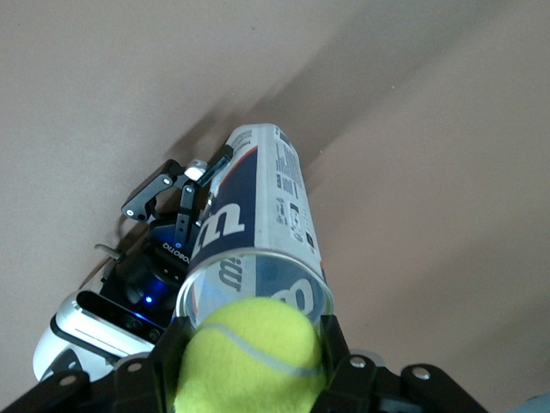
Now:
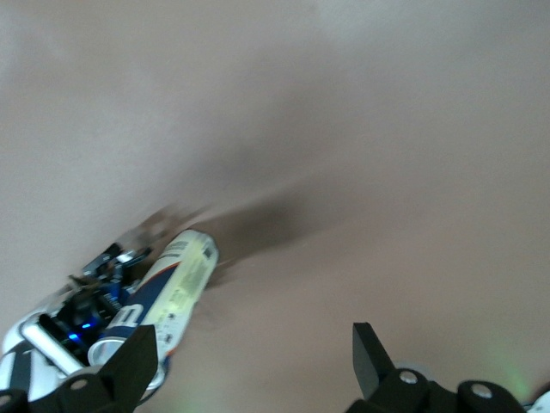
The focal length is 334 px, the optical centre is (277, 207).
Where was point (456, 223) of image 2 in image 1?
out of view
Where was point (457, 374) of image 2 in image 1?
out of view
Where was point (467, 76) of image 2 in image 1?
out of view
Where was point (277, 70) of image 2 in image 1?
out of view
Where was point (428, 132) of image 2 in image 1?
out of view
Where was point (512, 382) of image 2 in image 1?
out of view
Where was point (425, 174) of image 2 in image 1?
out of view
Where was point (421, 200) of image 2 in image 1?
out of view
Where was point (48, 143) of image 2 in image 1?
out of view
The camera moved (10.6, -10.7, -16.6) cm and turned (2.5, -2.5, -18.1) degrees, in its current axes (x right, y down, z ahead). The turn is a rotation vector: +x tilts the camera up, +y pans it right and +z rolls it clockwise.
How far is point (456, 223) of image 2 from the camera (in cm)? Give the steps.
In image 1: out of view, so can't triangulate
Depth ~ 43.1 cm
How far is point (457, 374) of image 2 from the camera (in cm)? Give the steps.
In image 1: out of view, so can't triangulate
Depth ~ 56.6 cm
